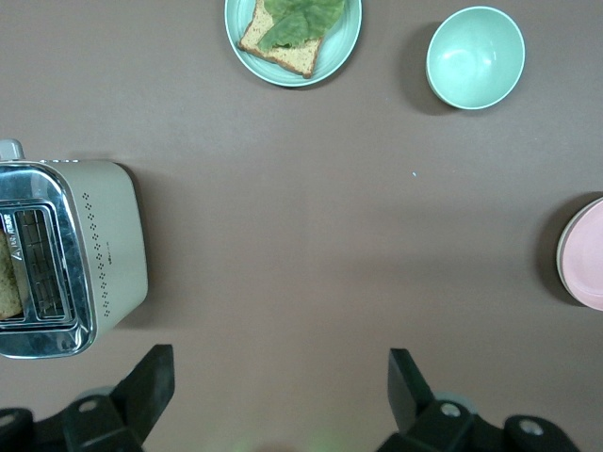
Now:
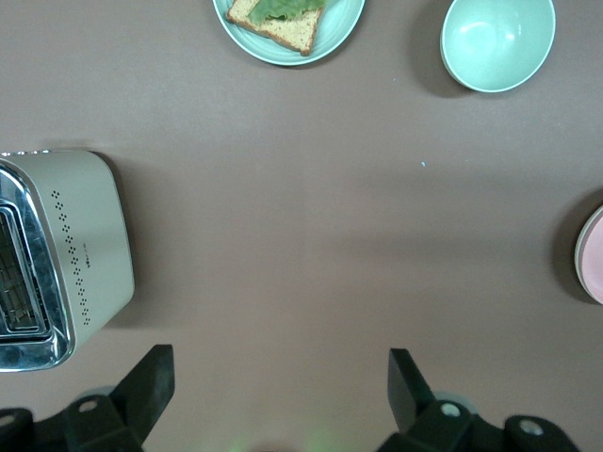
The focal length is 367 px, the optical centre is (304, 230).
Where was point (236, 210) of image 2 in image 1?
[243, 216]
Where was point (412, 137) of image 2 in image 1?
[403, 149]
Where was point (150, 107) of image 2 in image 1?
[168, 123]
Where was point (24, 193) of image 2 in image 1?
[61, 193]
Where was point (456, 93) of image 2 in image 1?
[442, 111]
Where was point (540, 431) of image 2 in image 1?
on the gripper
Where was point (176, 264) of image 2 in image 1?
[187, 266]
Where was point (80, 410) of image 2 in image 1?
on the gripper
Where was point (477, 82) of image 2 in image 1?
[460, 101]
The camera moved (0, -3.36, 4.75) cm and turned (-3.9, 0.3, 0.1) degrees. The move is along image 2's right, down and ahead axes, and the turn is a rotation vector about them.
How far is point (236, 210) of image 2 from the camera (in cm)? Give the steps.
In image 1: (243, 216)
Lens distortion: small
With the camera's turn undone = (243, 216) rotated by (3.9, -0.3, -0.1) degrees = (241, 191)
Shift in y = 191 - 210 = -19 px
Pixels from centre = 191 - 230 = -39 px
Depth = (focal length × move down - pixels from centre × move ahead) / shift = (367 × (-3.36) - (-39) × 4.75) / (-19) = (-1233.12 - (-185.25)) / (-19) = -1047.87 / (-19) = 55.2 cm
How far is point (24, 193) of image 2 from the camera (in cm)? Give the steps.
In image 1: (61, 193)
Lens distortion: small
With the camera's turn undone = (61, 193) rotated by (3.9, -0.3, -0.1) degrees = (56, 168)
Shift in x = 56 - 24 = 32 px
Pixels from centre = 56 - 304 = -248 px
Depth = (focal length × move right - pixels from centre × move ahead) / shift = (367 × 0 - (-248) × 4.75) / 32 = (0 - (-1178)) / 32 = 1178 / 32 = 36.8 cm
